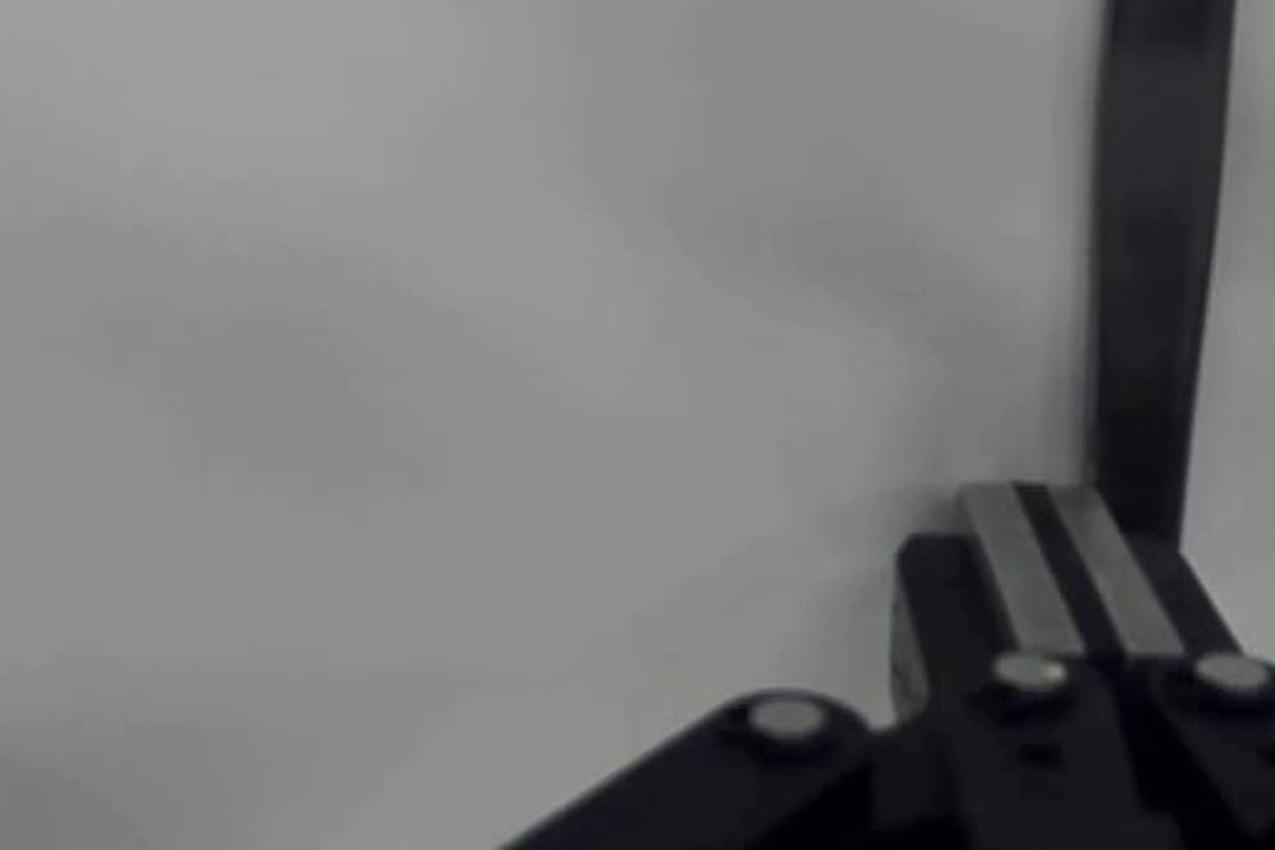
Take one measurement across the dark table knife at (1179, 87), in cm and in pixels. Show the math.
Actual size ≈ 1.2 cm
Opposite edges: (1095, 81), (1228, 92)
Apparent size = √((1228 − 1095)² + (92 − 81)²) = 133 px
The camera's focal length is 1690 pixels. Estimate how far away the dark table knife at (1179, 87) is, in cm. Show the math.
Depth = focal length × actual size ÷ apparent size = 1690 × 1.2 ÷ 133 = 15.2 cm
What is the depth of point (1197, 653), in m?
0.132
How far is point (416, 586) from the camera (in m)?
0.171
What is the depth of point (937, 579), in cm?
14.9
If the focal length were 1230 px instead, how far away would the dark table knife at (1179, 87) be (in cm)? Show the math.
Depth = focal length × actual size ÷ apparent size = 1230 × 1.2 ÷ 133 = 11.1 cm
